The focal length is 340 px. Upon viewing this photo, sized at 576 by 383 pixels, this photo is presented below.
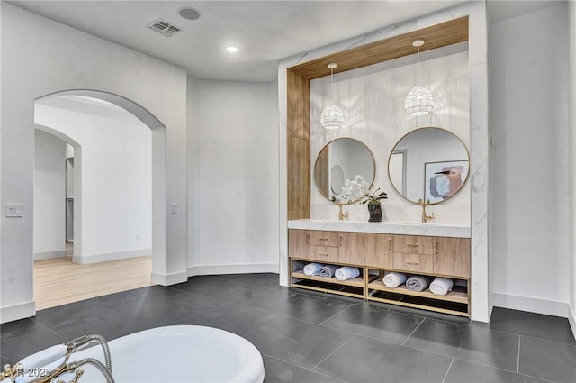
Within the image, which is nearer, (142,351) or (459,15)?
(142,351)

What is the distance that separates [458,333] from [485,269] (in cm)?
66

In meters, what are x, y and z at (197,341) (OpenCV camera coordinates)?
(-0.61, 1.01, 2.30)

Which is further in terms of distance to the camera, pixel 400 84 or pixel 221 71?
pixel 221 71

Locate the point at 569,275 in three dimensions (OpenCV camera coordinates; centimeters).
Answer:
(259, 77, 315)

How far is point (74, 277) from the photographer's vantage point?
4996mm

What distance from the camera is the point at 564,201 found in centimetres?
322

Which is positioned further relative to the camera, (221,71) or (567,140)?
(221,71)

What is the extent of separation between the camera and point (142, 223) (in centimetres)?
709

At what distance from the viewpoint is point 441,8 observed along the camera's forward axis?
3.27 meters

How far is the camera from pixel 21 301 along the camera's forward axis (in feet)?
10.4

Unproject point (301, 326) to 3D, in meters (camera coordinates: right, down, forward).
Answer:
(0.11, 1.16, 2.95)

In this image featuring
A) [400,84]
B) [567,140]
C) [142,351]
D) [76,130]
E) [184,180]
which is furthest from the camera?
[76,130]

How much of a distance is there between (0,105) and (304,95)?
10.8 feet

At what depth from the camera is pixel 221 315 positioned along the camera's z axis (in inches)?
127

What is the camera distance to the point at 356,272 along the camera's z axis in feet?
13.0

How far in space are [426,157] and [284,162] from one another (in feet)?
5.51

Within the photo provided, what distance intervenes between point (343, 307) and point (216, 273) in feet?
7.69

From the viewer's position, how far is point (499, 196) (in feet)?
11.6

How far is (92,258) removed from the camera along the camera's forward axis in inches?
244

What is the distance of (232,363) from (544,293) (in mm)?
3074

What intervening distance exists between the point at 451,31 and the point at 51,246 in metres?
7.52

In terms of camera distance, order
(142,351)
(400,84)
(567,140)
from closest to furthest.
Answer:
(142,351) → (567,140) → (400,84)
